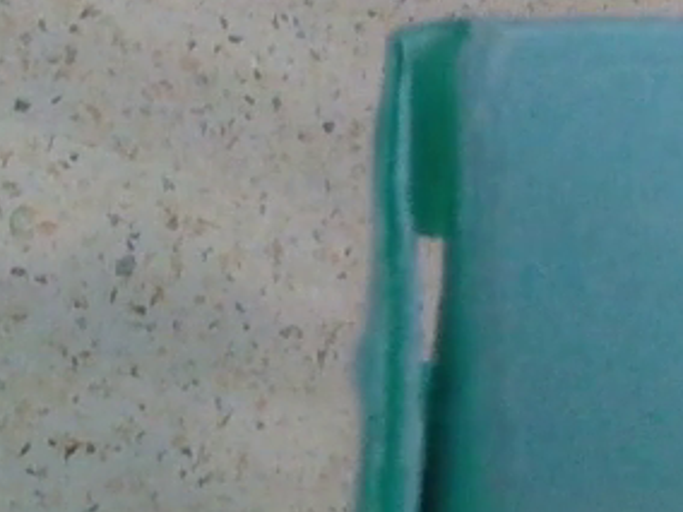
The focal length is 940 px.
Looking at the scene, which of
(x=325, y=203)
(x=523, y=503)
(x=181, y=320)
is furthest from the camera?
(x=325, y=203)

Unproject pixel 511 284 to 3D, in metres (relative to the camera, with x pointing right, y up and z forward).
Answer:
(0.011, -0.002, 0.060)

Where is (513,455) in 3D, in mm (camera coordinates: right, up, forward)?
(11, -12, 57)

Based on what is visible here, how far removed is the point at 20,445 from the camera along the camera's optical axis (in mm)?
190

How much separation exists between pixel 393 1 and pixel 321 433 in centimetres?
11.4

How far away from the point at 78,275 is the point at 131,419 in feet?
0.108

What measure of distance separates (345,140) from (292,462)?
80 mm

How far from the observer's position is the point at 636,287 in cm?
6.0

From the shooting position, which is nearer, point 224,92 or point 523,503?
point 523,503

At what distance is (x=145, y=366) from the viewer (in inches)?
8.09

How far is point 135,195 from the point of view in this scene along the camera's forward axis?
205mm

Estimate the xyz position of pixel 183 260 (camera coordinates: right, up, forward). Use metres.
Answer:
(-0.035, -0.001, 0.211)

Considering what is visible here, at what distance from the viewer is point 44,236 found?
19.4 cm

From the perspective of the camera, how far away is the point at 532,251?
6.1cm

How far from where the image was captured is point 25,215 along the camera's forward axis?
19.2 cm

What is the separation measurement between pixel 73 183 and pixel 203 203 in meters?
0.030

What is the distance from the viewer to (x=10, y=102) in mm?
191

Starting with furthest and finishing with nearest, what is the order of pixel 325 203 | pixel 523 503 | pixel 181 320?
1. pixel 325 203
2. pixel 181 320
3. pixel 523 503

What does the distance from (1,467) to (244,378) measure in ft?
0.182

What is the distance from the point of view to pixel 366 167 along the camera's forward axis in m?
0.240

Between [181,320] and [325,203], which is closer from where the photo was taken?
[181,320]
